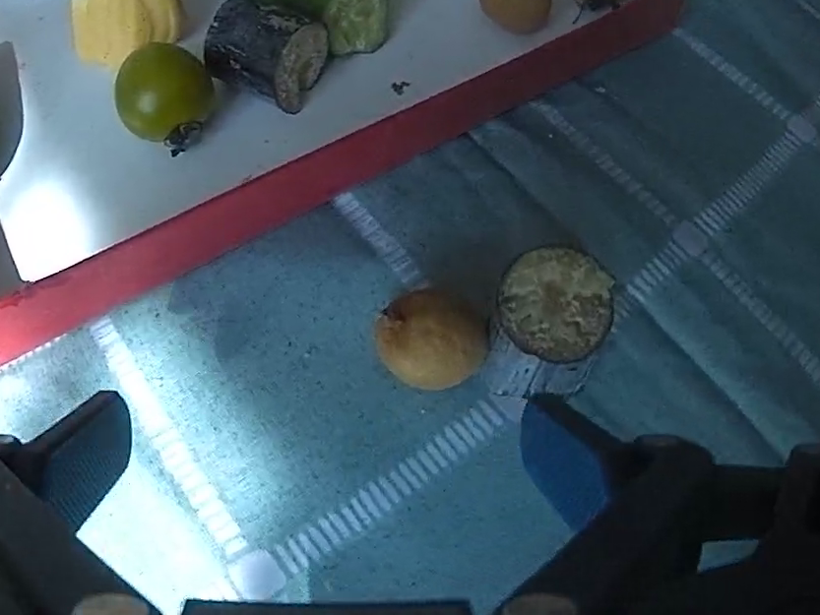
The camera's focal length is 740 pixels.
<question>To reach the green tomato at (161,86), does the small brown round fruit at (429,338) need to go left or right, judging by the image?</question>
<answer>left</answer>
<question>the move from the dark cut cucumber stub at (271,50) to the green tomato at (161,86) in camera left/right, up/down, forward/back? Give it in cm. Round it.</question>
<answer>left 4, down 1, back 0</answer>
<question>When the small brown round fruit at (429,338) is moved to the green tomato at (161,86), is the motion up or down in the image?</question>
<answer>up</answer>
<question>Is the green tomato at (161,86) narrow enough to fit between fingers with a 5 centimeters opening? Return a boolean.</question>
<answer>True</answer>
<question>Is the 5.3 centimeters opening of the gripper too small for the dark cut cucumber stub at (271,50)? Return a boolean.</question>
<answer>False</answer>
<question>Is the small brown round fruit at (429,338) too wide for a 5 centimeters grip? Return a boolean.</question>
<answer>False</answer>
